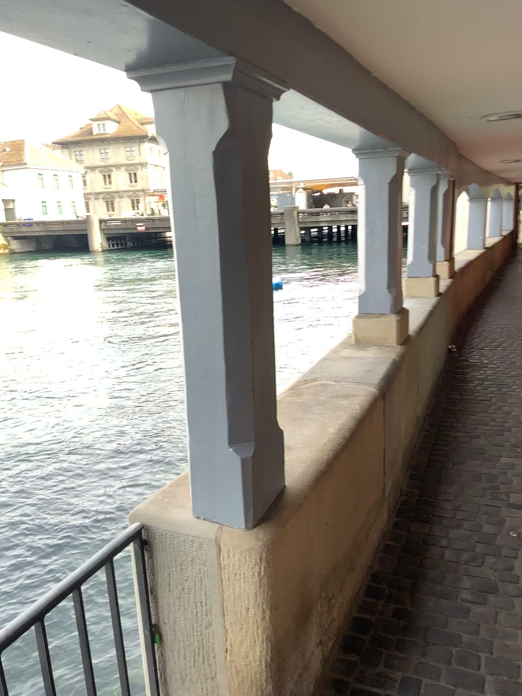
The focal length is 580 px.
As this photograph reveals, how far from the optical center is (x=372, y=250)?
3.37 m

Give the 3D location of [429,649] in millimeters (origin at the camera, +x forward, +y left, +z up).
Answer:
(2055, -604, -1100)

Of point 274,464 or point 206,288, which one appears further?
point 274,464

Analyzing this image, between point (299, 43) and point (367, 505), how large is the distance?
1927mm

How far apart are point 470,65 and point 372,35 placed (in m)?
0.73

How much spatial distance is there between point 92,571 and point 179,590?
0.27 m

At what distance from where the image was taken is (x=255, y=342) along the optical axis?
149 cm

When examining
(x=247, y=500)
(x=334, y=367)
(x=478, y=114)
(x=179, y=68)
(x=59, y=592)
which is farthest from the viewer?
(x=478, y=114)

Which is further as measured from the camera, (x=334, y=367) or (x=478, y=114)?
(x=478, y=114)

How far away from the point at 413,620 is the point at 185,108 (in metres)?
1.98

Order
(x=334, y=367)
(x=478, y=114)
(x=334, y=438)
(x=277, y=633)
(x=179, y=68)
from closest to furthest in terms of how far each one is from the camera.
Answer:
(x=179, y=68)
(x=277, y=633)
(x=334, y=438)
(x=334, y=367)
(x=478, y=114)

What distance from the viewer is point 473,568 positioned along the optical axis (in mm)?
2484

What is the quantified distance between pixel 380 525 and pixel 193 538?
1.54m

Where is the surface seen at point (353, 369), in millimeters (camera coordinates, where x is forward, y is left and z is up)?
(2973, -481, -151)

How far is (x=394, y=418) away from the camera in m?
3.30

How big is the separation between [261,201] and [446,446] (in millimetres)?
2767

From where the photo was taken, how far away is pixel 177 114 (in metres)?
1.37

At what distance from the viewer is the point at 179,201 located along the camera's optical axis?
1.42 m

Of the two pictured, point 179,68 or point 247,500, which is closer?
point 179,68

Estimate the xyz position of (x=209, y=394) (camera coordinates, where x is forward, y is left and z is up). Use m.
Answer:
(1.49, 0.13, -0.14)

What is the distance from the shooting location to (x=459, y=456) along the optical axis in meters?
3.55

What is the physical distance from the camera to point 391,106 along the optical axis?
285cm

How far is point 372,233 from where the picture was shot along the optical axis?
132 inches
